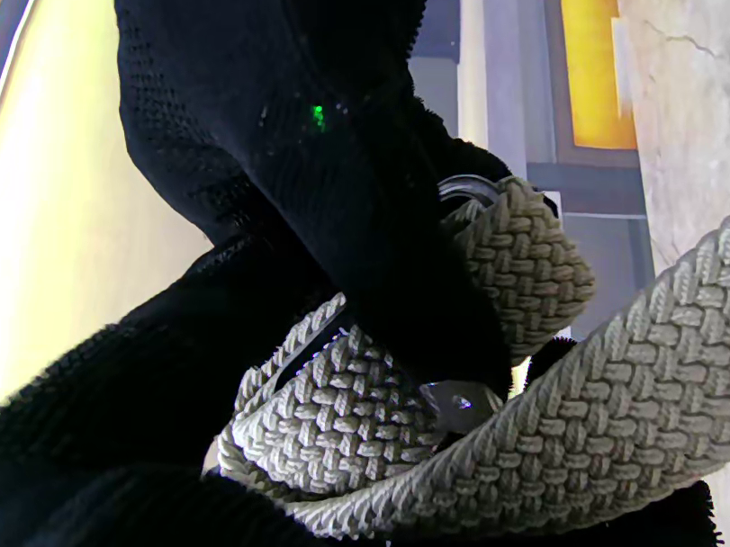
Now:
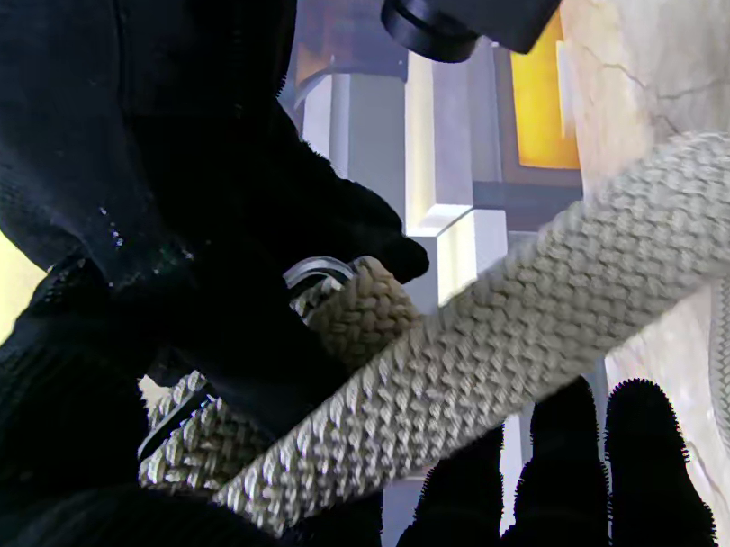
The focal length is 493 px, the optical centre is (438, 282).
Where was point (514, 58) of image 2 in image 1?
[568, 37]
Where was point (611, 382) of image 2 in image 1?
hidden
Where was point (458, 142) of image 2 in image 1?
[511, 123]
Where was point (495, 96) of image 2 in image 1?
[549, 76]
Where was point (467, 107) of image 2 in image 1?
[520, 87]
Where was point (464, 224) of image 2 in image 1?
hidden
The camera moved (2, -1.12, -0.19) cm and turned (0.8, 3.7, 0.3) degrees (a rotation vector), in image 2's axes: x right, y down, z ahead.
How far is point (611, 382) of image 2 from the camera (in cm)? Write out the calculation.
Match in image 1: hidden, so can't triangulate
Depth by eye ≈ 44.1 cm
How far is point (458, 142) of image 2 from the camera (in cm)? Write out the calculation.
Match in image 1: (511, 123)
Lens distortion: small
With the camera's turn undone = (511, 123) rotated by (-0.8, -3.7, -0.3) degrees = (478, 131)
Disparity in x = 478 - 458 = 20 px
Pixels from centre = 478 - 438 = 40 px
Depth = (focal length * move right - pixels from centre * move ahead) / disparity = (493 * 2 - 40 * (-0.19)) / 20 = (986 - (-7.6)) / 20 = 993.6 / 20 = 49.7 cm
